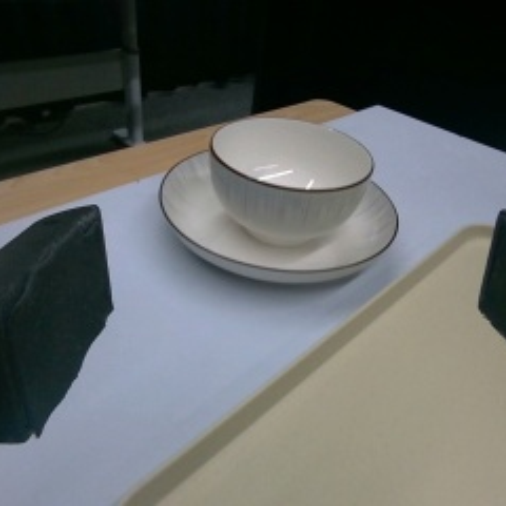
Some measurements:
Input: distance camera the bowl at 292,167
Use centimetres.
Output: It's about 37.1 centimetres away.
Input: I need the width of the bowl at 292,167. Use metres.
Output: The bowl at 292,167: about 0.102 metres.
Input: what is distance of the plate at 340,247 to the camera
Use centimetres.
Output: It's 35.1 centimetres away.
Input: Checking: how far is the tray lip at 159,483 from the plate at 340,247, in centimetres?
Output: 21.5 centimetres or so.
